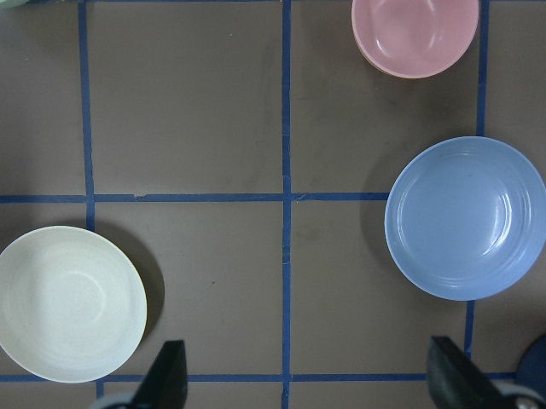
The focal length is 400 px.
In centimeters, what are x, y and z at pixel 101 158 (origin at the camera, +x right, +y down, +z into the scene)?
(-21.5, -5.7, 49.3)

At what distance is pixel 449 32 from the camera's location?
1.488 feet

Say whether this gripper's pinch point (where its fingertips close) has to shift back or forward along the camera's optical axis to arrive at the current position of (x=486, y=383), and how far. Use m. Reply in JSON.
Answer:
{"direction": "back", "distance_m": 0.047}

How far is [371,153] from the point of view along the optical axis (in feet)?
1.615

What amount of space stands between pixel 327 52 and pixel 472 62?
0.176 metres

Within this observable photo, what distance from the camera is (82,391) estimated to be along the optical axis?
52.6 centimetres

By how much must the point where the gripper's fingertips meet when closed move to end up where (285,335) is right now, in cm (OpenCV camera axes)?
(0.2, 11.3, 35.8)

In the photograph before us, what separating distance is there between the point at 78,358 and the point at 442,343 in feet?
1.676

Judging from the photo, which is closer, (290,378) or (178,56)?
(178,56)

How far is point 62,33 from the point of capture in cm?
47.6

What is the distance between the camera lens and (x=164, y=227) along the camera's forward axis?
502mm

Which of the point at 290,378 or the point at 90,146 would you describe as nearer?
the point at 90,146

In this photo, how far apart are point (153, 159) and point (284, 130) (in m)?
0.166

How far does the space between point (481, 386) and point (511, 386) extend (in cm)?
52.3

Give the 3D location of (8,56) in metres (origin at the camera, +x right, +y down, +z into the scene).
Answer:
(-0.324, -0.180, 0.479)

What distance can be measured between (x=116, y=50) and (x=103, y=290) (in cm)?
29.9

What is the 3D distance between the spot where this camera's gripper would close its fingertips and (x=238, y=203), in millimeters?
349

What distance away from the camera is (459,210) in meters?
0.496

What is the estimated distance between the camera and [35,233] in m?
0.476

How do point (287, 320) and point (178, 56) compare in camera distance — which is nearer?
point (178, 56)

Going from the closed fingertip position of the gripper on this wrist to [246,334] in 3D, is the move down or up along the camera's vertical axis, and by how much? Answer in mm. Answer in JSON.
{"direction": "down", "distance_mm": 112}

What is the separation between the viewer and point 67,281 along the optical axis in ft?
1.654

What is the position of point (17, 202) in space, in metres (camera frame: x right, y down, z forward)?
(-0.325, -0.003, 0.499)

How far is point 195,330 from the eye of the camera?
51.7cm

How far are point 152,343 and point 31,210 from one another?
22.9 centimetres
